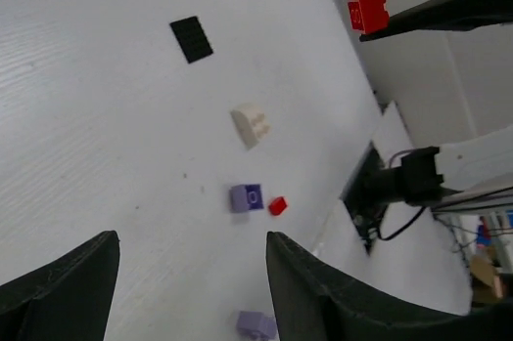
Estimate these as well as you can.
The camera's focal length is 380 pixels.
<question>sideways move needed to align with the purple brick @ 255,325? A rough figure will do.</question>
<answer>right 6 cm</answer>
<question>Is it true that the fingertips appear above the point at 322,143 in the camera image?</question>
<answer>no</answer>
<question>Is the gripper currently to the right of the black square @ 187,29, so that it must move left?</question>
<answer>yes</answer>
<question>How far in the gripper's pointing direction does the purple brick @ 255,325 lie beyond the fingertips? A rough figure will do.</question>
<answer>about 7 cm</answer>
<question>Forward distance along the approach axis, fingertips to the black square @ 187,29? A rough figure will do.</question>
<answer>about 35 cm</answer>
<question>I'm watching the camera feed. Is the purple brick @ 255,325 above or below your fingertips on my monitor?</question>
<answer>below</answer>
